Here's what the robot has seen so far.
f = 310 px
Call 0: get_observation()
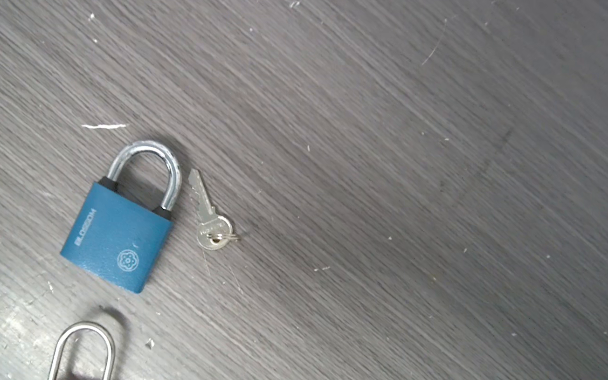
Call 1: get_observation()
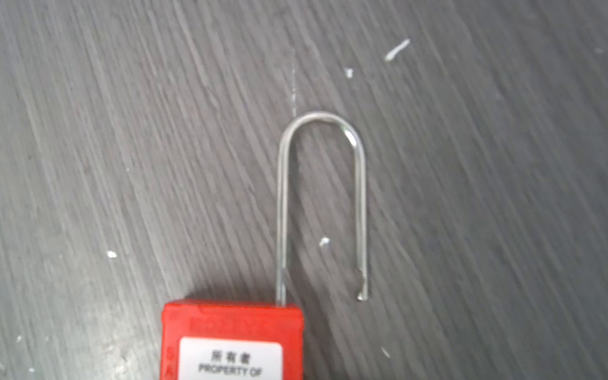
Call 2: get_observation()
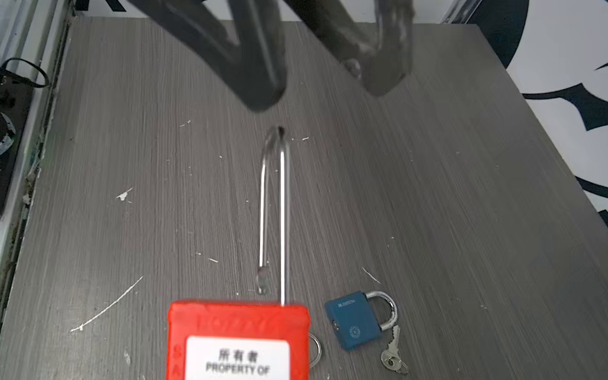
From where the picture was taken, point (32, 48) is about 39.8 centimeters away.
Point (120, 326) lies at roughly 26.2 centimeters from the camera.
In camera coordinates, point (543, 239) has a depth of 45.7 centimeters.
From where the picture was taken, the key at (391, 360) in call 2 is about 32.2 centimeters away.
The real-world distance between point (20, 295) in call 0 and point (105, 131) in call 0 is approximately 9.5 centimeters.
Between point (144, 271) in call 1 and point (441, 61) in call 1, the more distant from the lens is point (441, 61) in call 1.
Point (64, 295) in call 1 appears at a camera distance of 9.1 centimeters.
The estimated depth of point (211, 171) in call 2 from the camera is 37.9 centimeters.
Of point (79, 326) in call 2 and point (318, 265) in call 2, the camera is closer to point (79, 326) in call 2.
